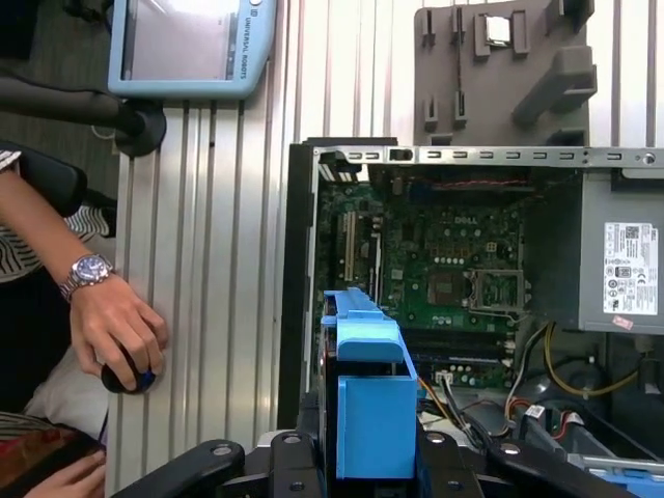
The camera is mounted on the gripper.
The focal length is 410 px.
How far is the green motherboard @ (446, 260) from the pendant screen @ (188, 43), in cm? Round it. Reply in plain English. Measured point to point, the green motherboard @ (446, 260) and the pendant screen @ (188, 43) are 44cm apart.
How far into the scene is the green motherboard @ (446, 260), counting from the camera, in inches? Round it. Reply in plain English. Seen from the camera, the green motherboard @ (446, 260) lies at a depth of 20in.
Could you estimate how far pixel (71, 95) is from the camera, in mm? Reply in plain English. From where the picture was taken, pixel (71, 95) is about 473mm away.
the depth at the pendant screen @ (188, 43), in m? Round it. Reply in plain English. The pendant screen @ (188, 43) appears at a camera distance of 0.55m.
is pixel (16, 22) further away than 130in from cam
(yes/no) no
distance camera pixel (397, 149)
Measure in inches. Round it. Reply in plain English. The z-distance from the camera to pixel (397, 149) is 14in.
